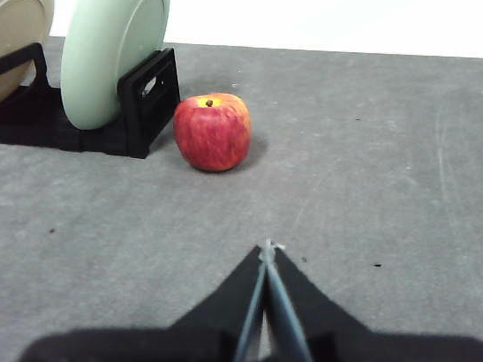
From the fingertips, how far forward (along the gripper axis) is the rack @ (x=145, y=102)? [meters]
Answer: 0.282 m
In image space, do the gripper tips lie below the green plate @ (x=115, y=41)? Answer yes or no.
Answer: yes
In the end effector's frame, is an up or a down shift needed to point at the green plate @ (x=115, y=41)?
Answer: up
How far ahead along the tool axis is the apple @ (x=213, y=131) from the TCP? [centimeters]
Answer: 22.1 cm
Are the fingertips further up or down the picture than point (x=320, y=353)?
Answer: up
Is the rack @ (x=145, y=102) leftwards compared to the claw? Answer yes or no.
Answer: yes
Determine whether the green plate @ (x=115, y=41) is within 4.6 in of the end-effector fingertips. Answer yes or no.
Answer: no
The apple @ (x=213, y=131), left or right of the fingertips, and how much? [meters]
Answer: left: 0.050 m
